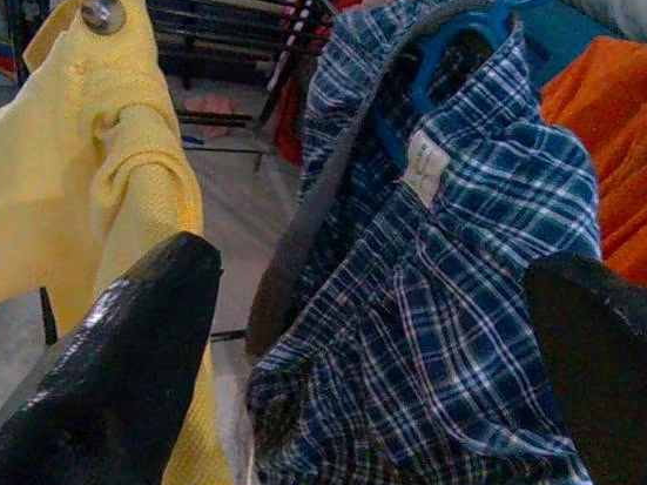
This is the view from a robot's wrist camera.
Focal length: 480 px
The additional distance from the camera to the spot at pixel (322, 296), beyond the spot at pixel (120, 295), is 10.5 inches.
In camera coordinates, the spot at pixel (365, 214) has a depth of 13.3 inches.
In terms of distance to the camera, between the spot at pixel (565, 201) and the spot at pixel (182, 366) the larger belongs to the spot at pixel (565, 201).
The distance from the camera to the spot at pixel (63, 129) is 8.1 inches.
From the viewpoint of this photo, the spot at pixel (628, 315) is 2.8 inches away.
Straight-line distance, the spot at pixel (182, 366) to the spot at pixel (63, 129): 6.6 inches.
